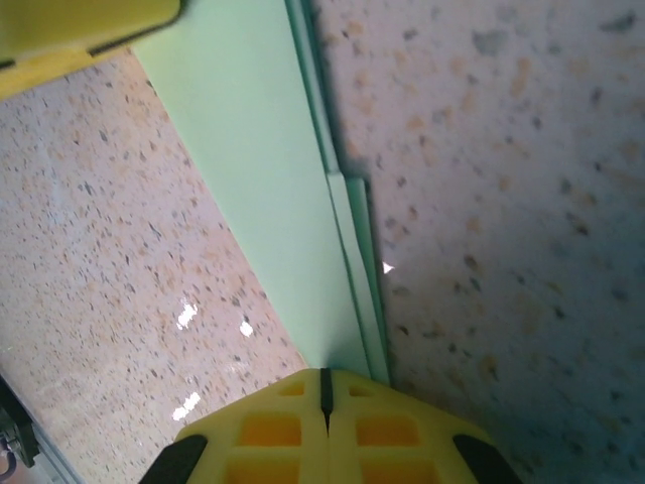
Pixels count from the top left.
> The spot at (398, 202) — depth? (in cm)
7.0 centimeters.
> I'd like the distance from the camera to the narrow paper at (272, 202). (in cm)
8.7 centimeters.
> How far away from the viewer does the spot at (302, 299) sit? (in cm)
9.0 centimeters.
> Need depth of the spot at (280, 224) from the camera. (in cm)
8.7 centimeters.
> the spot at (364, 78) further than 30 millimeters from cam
Yep.
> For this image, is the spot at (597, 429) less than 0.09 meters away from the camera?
Yep.
